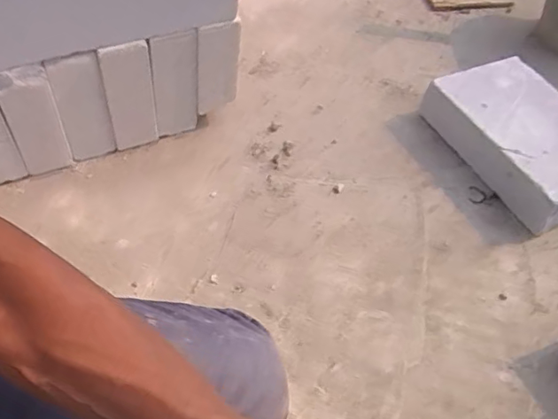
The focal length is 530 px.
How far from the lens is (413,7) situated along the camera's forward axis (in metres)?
1.225

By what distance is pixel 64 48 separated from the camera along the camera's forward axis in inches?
28.69

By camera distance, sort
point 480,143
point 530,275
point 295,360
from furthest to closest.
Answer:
1. point 480,143
2. point 530,275
3. point 295,360

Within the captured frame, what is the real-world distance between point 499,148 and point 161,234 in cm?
54.6

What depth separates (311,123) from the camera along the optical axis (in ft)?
3.258

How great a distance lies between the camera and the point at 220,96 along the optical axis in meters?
0.910

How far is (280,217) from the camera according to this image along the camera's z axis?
0.833m

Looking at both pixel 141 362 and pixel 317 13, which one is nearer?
pixel 141 362

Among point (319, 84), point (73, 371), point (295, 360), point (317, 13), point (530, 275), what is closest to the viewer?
point (73, 371)

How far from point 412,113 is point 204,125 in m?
0.384

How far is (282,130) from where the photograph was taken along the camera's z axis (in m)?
0.951

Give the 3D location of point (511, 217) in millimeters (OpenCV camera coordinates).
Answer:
(367, 14, 874)

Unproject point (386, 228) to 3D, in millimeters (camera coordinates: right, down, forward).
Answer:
(168, 32, 852)

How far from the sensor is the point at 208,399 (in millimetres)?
307

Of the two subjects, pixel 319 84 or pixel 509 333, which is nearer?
pixel 509 333

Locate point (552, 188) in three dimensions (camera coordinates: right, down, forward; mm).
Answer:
(406, -30, 829)

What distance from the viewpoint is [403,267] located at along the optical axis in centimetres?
80.9

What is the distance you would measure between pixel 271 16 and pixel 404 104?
365 millimetres

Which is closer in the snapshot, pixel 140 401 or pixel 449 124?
pixel 140 401

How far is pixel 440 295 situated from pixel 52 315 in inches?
24.51

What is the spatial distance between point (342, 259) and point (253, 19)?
0.638 meters

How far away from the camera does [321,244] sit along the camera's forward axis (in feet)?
2.677

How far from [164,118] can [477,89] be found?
0.546 meters
